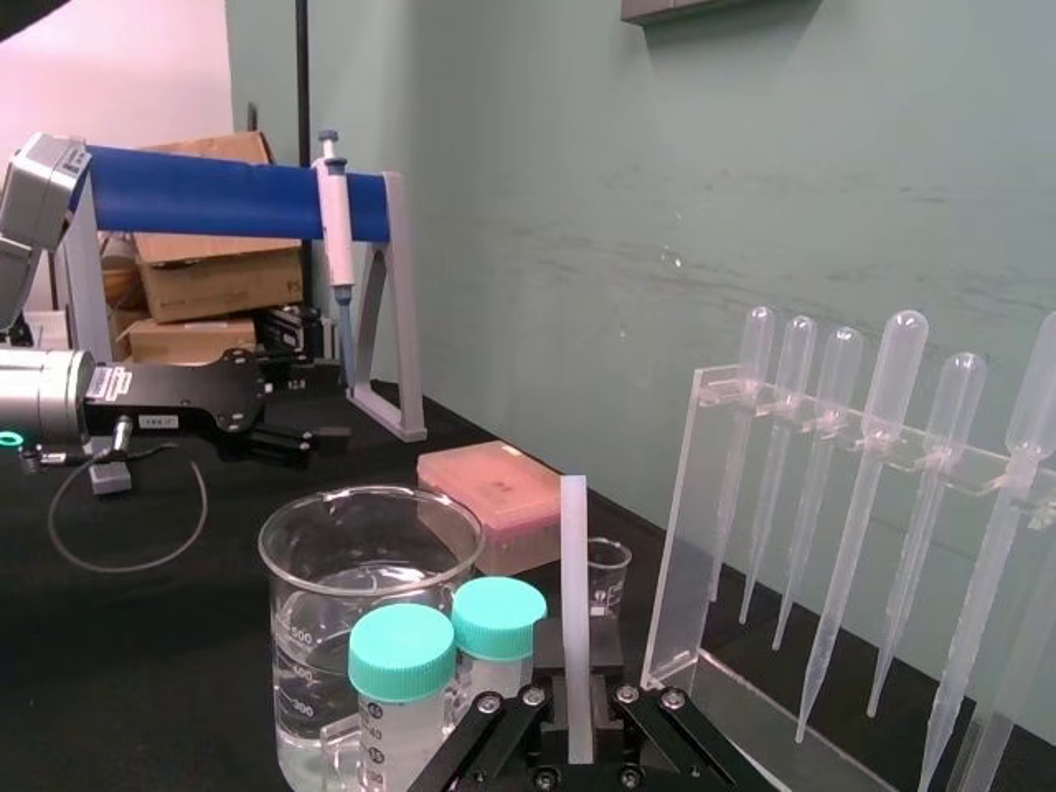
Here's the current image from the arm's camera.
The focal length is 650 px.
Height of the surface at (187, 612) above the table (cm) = 0.0
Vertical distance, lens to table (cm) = 25.8
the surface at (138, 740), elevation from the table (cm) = 0.0
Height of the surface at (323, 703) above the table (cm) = 6.2
